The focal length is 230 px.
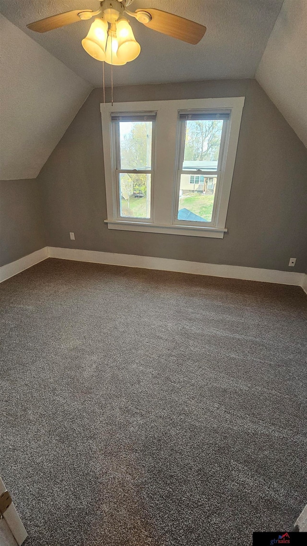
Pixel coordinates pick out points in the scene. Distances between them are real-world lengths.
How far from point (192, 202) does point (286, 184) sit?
1.10 metres

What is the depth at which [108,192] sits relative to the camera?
316 centimetres

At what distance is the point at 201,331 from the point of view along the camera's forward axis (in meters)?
2.16

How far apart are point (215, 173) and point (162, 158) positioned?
0.68m

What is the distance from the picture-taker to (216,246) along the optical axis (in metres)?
3.10

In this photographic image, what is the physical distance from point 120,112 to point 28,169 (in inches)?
57.1

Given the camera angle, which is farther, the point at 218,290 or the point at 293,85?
the point at 218,290

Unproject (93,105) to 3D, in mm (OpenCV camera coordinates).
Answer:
(-753, -2093, 2838)

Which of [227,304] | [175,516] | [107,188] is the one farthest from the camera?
[107,188]

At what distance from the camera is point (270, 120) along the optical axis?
2.44m

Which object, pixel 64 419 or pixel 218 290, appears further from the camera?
pixel 218 290

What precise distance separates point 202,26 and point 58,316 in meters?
2.42

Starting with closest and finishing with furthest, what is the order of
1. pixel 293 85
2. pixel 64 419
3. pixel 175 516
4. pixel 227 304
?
pixel 175 516, pixel 64 419, pixel 293 85, pixel 227 304

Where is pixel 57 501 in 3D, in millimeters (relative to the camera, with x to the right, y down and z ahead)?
(-434, 1033, 1029)

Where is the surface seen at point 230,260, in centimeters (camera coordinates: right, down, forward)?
(106, -17, 313)

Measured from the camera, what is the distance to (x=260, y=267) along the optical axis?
306 centimetres

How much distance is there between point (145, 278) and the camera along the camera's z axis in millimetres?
3129

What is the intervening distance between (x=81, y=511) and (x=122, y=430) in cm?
37

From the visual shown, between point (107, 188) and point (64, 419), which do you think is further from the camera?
point (107, 188)

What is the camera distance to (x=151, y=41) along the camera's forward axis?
5.96 feet

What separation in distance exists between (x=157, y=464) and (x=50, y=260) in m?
3.29

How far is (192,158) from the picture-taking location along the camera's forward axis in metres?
2.80

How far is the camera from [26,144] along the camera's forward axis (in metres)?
2.71
